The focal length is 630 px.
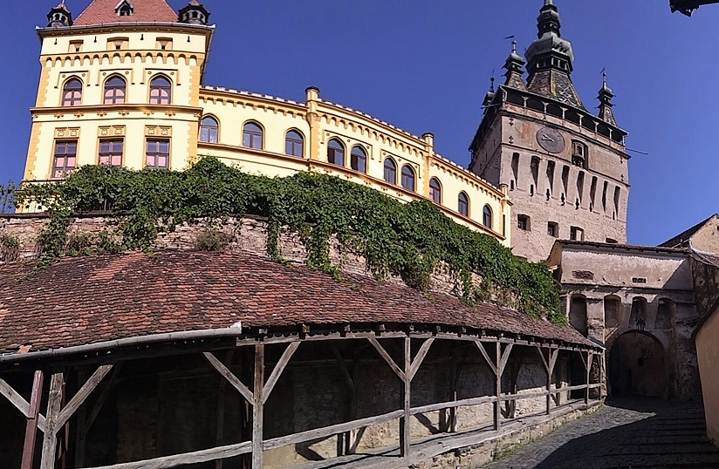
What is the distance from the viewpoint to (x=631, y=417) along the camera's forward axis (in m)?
23.1

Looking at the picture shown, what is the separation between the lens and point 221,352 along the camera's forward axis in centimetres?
1192

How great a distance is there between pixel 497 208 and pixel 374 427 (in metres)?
22.2

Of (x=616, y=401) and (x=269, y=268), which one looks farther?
(x=616, y=401)

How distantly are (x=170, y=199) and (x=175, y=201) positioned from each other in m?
0.14

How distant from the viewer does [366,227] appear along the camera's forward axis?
1838 cm

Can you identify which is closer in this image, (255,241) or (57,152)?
(255,241)

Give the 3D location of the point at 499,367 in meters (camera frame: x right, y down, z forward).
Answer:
(3.62, 3.44, 16.23)

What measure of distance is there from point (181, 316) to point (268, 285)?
3005 millimetres

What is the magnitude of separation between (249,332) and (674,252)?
28537 millimetres

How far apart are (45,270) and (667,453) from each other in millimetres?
13488

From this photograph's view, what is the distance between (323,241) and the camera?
16718mm

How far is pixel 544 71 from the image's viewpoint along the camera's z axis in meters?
47.3

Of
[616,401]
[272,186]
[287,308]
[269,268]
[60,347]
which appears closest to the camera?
[60,347]

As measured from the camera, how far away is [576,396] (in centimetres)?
2714

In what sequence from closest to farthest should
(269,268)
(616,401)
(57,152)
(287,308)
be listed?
(287,308)
(269,268)
(57,152)
(616,401)

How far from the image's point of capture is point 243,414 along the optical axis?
11.0m

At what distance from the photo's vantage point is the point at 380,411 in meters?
15.1

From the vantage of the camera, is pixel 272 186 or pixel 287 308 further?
pixel 272 186

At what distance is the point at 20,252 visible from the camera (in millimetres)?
14464

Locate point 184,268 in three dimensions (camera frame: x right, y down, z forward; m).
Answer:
(-3.69, 0.71, 13.17)

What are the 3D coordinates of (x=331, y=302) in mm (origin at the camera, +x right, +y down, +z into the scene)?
(-577, 1393, 12752)

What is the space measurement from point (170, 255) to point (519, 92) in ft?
107
